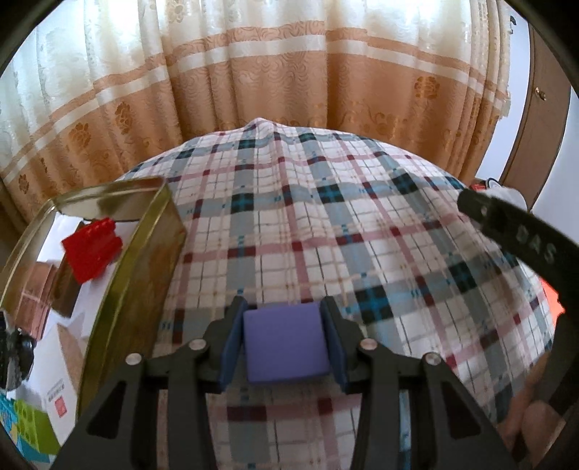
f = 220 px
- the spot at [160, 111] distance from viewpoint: 36 cm
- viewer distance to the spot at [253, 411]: 9 cm
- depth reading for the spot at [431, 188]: 18 cm
